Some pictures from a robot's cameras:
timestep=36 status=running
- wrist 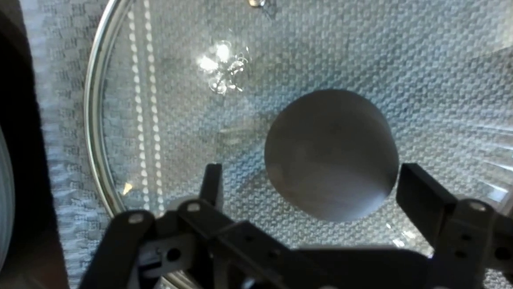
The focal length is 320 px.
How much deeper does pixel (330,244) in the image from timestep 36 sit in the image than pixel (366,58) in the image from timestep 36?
0.031 meters

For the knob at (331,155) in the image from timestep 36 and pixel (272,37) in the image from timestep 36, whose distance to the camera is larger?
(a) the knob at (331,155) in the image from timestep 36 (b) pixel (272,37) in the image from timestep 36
b

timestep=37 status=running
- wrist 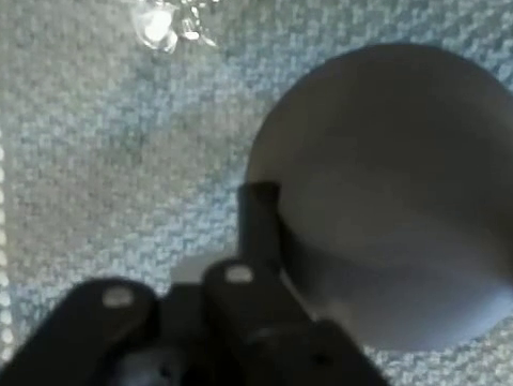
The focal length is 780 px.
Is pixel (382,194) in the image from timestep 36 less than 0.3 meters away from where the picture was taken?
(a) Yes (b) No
a

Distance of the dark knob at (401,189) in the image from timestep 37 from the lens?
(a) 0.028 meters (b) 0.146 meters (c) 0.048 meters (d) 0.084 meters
b

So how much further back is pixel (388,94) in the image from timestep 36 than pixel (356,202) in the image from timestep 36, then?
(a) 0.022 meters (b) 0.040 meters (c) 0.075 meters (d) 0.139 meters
b

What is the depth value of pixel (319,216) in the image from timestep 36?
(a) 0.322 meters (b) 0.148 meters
b

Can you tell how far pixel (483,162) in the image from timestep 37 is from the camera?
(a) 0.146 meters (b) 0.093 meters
a

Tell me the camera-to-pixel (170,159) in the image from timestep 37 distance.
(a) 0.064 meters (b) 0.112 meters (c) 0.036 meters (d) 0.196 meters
d

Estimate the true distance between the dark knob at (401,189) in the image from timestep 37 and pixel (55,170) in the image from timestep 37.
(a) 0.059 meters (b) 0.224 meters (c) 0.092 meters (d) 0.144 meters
c

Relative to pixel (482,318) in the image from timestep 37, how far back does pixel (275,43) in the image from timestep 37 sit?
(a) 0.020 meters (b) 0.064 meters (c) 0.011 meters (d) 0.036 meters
d

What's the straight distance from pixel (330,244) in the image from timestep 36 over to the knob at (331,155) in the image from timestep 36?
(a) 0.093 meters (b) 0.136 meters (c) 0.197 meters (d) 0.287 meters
a

